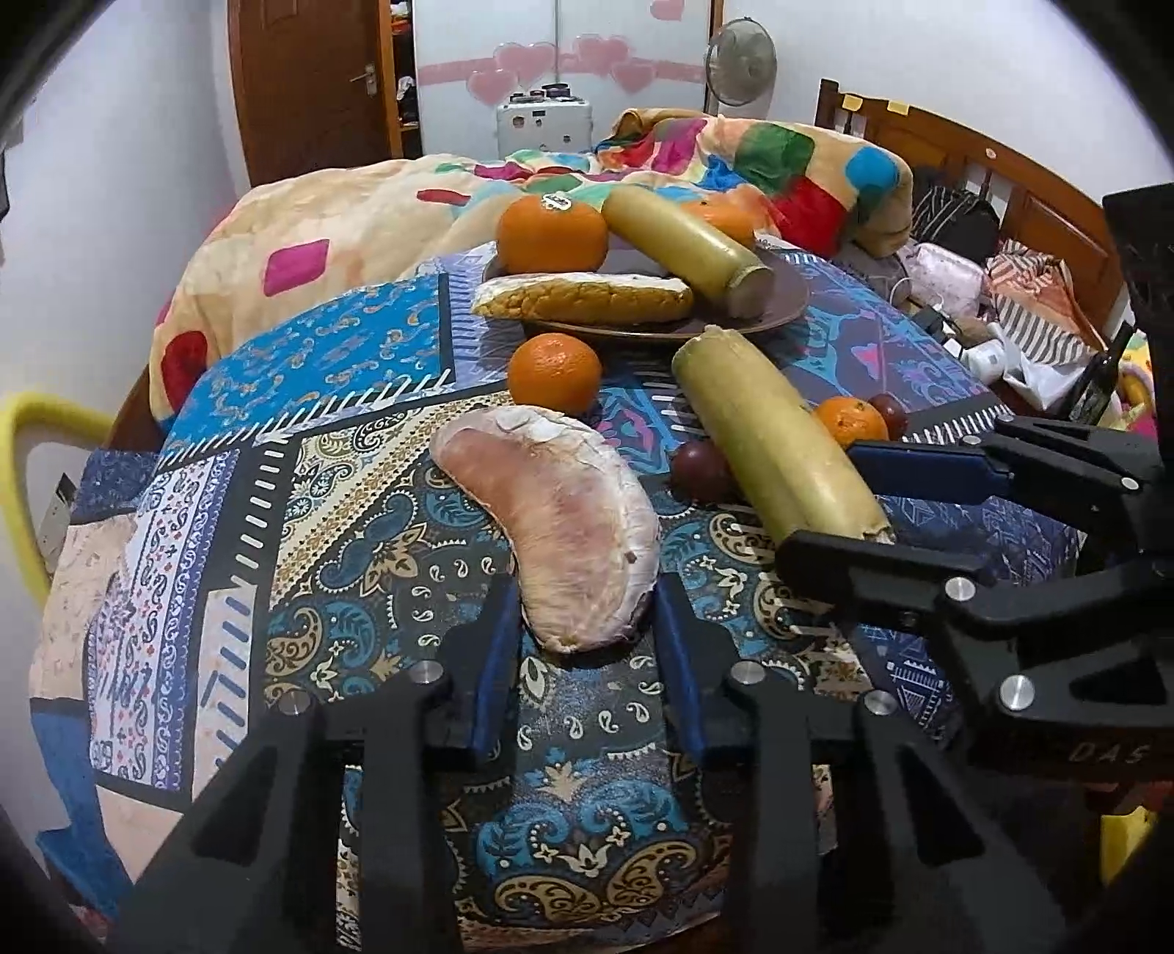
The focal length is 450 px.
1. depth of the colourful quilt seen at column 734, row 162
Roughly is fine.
0.64 metres
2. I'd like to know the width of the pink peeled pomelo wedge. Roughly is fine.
0.04 metres
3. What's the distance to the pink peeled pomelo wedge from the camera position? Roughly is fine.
0.13 metres
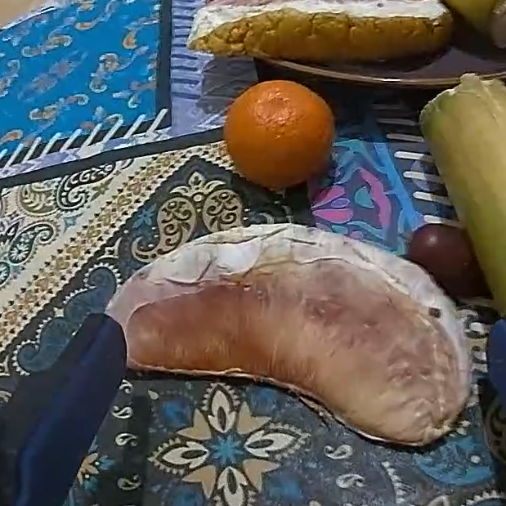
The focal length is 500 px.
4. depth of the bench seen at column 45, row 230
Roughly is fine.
0.17 metres
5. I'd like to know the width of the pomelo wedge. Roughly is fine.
0.04 metres
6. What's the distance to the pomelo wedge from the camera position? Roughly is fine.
0.12 metres
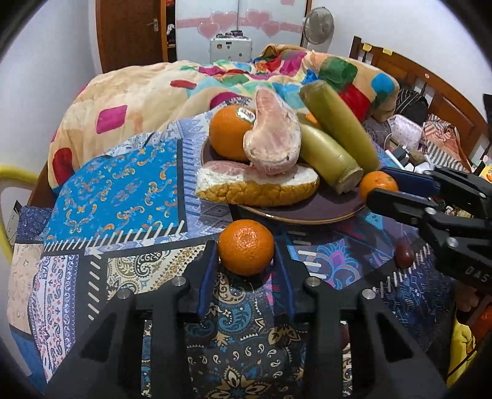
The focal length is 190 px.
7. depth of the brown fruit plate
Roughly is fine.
0.15 metres
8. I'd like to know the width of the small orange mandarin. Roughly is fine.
0.03 metres
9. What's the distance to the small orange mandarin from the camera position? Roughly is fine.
0.11 metres
